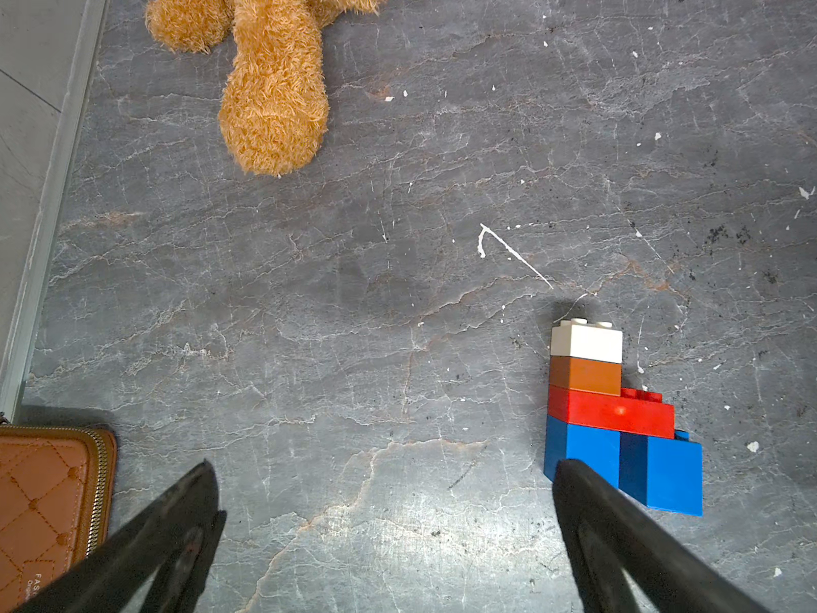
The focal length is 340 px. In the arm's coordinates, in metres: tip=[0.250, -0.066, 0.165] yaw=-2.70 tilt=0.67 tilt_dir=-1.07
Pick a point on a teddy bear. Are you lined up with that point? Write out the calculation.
Teddy bear: at (273, 113)
Spot straight below the gripper: (399, 415)
Error right in the picture ≈ -0.080 m
Error up in the picture ≈ 0.185 m
Picture right, in the arm's axes = (cos(yaw), sin(yaw)) = (cos(-2.70), sin(-2.70)) = (-0.904, -0.427)
Picture up, in the arm's axes = (-sin(yaw), cos(yaw)) = (0.427, -0.904)
Move = error right × picture right + error up × picture up = -0.080 × (-0.904, -0.427) + 0.185 × (0.427, -0.904) = (0.151, -0.133) m
New position = tip + move = (0.250, -0.066) + (0.151, -0.133) = (0.401, -0.199) m
Distance to move = √(0.151² + (-0.133)²) = 0.201 m
Lined up (within 0.02 m)? 0.201 ≥ 0.02, so no
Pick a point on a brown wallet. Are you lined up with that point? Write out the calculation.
Brown wallet: at (28, 486)
Spot straight below the gripper: (399, 415)
Error right in the picture ≈ -0.243 m
Error up in the picture ≈ -0.040 m
Picture right, in the arm's axes = (cos(yaw), sin(yaw)) = (cos(-2.70), sin(-2.70)) = (-0.904, -0.427)
Picture up, in the arm's axes = (-sin(yaw), cos(yaw)) = (0.427, -0.904)
Move = error right × picture right + error up × picture up = -0.243 × (-0.904, -0.427) + (-0.040) × (0.427, -0.904) = (0.203, 0.140) m
New position = tip + move = (0.250, -0.066) + (0.203, 0.140) = (0.453, 0.074) m
Distance to move = √(0.203² + 0.140²) = 0.247 m
Lined up (within 0.02 m)? 0.247 ≥ 0.02, so no
